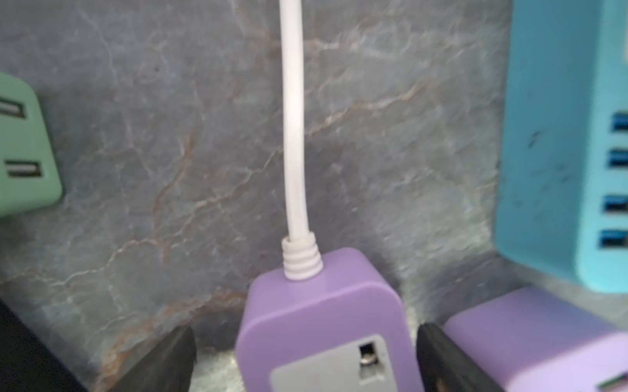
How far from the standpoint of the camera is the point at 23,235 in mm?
90

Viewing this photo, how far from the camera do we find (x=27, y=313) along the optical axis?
0.304 ft

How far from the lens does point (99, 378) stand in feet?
0.32

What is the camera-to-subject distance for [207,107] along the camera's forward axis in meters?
0.09

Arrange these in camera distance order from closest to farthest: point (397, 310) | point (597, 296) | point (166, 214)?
point (397, 310), point (166, 214), point (597, 296)

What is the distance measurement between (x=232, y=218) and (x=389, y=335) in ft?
0.21

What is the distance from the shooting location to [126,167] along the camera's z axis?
9.2 cm

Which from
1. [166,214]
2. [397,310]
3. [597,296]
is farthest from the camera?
[597,296]

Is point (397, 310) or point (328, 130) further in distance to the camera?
point (328, 130)

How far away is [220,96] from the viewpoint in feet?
0.31

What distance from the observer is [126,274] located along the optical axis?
9.5 cm

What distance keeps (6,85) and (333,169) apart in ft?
0.35

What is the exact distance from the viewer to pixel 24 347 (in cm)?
9.0

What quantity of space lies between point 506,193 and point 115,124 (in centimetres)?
14.7

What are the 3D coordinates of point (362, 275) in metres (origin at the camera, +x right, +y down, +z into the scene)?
(0.014, 0.022, 0.078)

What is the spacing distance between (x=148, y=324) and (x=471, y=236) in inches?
5.16

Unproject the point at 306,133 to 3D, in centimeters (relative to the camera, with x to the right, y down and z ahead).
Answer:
(-0.3, -2.2, 9.8)

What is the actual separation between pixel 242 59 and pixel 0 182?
0.08 meters

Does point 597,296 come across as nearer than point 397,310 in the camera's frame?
No

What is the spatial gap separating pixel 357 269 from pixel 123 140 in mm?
92

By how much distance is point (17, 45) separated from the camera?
0.277 feet

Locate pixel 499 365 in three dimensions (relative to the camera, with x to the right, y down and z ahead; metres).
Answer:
(0.058, 0.050, 0.086)

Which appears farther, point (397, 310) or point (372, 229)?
point (372, 229)
